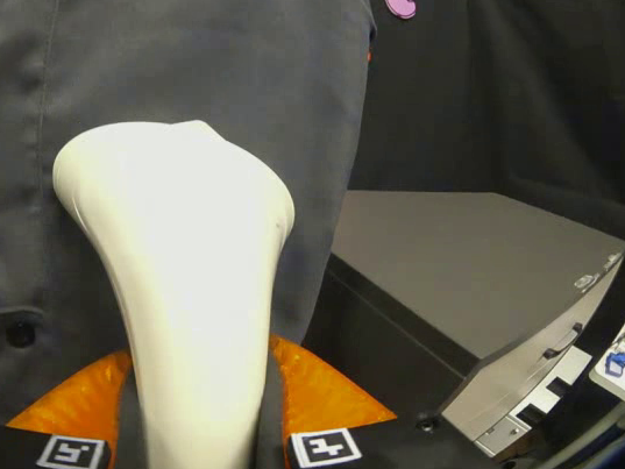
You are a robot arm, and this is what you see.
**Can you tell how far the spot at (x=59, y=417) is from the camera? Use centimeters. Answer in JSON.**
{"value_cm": 7.4}

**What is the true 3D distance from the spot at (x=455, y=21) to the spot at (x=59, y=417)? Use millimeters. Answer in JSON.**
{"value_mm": 1547}

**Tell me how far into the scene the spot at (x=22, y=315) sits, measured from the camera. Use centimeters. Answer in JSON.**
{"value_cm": 14.0}

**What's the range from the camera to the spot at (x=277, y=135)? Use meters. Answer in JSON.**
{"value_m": 0.194}

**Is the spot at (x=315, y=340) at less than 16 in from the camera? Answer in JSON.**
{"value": true}

